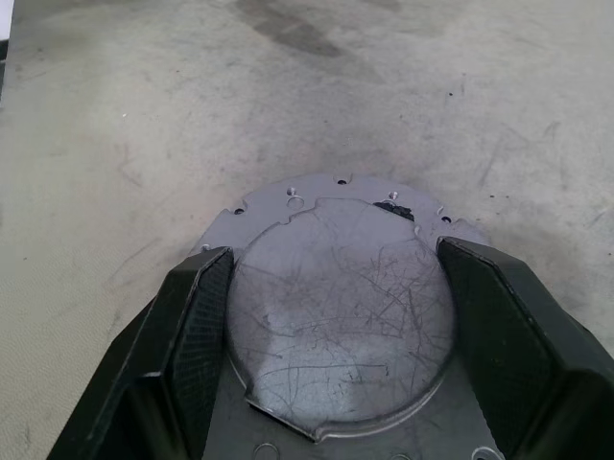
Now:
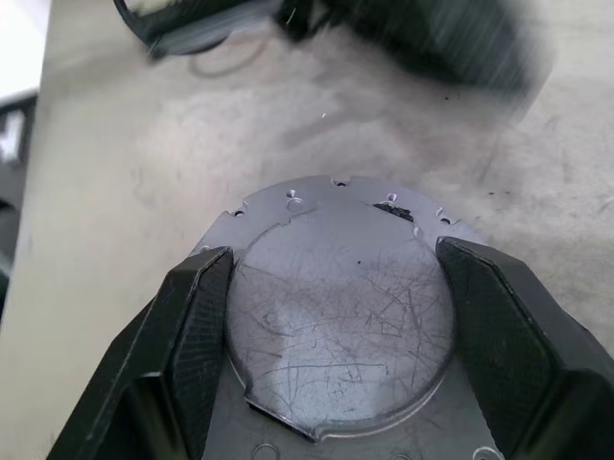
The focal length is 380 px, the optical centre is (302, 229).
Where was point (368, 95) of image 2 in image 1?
[371, 84]
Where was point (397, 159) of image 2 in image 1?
[399, 154]
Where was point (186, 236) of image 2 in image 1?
[177, 220]
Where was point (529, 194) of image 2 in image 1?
[527, 199]
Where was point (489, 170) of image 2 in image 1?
[490, 172]
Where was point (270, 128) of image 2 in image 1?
[267, 111]
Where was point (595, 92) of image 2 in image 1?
[593, 101]
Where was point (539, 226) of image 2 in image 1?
[537, 232]
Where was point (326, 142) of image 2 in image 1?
[326, 130]
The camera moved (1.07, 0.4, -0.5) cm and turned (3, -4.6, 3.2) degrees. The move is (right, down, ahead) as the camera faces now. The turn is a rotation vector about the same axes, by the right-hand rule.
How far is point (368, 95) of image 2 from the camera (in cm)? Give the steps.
In image 1: (371, 84)
Lens distortion: small
With the camera's turn undone = (371, 84) rotated by (-3, 4.6, -3.2) degrees = (394, 100)
Parallax in x = 394 - 368 = 26 px
Pixels from centre = 394 - 302 = 92 px
Depth = (focal length × move right - pixels from centre × move ahead) / parallax = (380 × 1.07 - 92 × (-0.5)) / 26 = (406.6 - (-46)) / 26 = 452.6 / 26 = 17.4 cm
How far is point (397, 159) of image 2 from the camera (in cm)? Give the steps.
In image 1: (399, 154)
Lens distortion: small
With the camera's turn undone = (399, 154) rotated by (-3, 4.6, -3.2) degrees = (427, 167)
Parallax in x = 427 - 397 = 30 px
Pixels from centre = 427 - 302 = 125 px
Depth = (focal length × move right - pixels from centre × move ahead) / parallax = (380 × 1.07 - 125 × (-0.5)) / 30 = (406.6 - (-62.5)) / 30 = 469.1 / 30 = 15.6 cm
